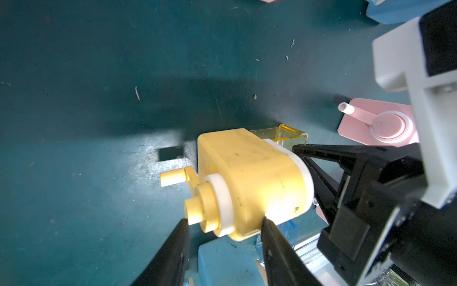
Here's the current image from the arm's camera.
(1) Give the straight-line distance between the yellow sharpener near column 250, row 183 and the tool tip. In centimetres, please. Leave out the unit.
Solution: 3.1
